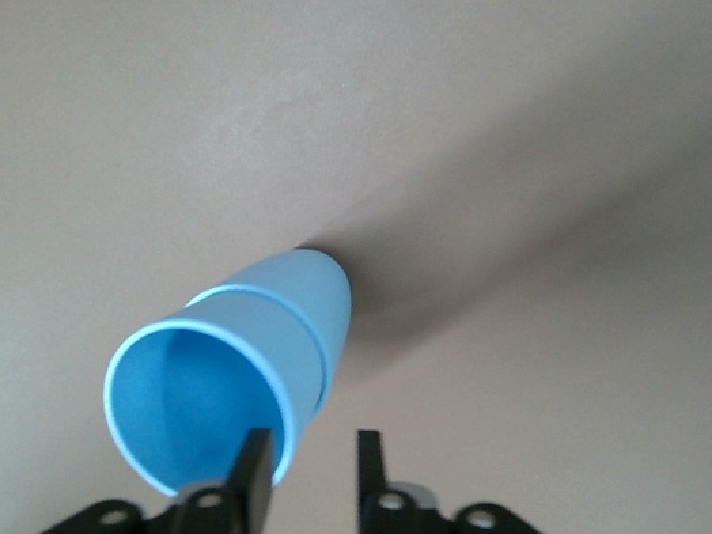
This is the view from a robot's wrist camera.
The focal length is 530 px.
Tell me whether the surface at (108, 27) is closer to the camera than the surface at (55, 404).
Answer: yes
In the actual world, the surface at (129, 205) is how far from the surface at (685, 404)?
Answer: approximately 37.8 cm
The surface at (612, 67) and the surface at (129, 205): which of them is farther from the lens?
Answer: the surface at (129, 205)
